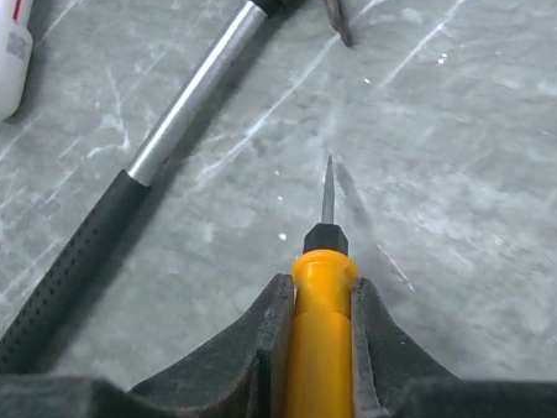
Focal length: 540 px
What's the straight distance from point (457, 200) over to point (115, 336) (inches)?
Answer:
6.1 inches
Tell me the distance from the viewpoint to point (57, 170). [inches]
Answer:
10.8 inches
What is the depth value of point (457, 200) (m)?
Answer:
0.181 metres
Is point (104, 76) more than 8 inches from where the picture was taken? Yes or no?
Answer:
yes
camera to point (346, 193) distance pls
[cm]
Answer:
20.1 centimetres
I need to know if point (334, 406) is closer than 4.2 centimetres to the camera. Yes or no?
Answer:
no
